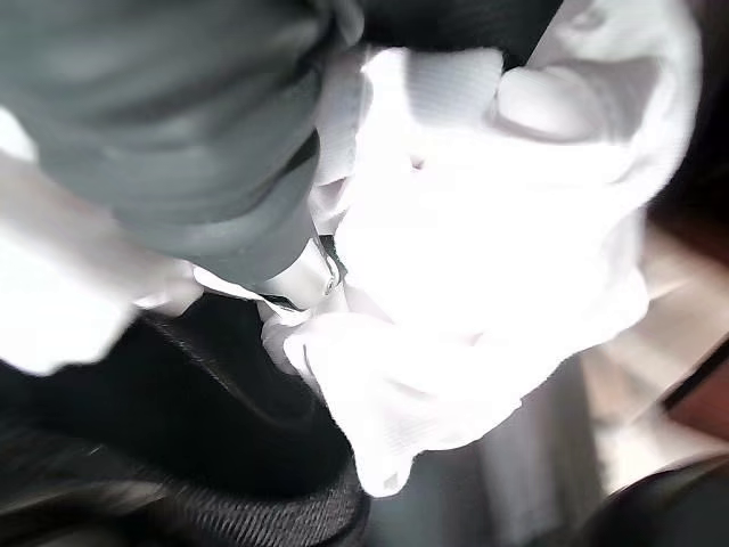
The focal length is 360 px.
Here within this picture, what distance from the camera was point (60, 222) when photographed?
0.084 metres

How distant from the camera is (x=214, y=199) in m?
0.070

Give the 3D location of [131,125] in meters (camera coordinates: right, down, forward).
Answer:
(-0.031, -0.024, 0.052)

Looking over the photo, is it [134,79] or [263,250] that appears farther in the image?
[263,250]

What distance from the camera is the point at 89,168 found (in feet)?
0.204

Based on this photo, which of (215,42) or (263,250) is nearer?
(215,42)

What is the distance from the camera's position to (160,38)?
44mm

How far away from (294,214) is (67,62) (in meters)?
0.046

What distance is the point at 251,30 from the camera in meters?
0.049

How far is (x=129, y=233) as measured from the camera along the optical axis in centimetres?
8.0

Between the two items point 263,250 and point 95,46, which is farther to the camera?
point 263,250

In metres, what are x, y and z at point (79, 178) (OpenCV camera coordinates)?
(-0.049, -0.021, 0.066)

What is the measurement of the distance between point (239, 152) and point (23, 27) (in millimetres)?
31

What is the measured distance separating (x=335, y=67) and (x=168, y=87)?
46mm

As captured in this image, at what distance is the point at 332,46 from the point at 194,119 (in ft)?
0.103

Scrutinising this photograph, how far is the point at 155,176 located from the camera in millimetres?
63

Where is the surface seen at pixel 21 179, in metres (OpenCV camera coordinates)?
(-0.076, -0.026, 0.084)

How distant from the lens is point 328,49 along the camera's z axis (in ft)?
0.219

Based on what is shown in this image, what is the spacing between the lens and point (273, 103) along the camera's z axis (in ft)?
0.198
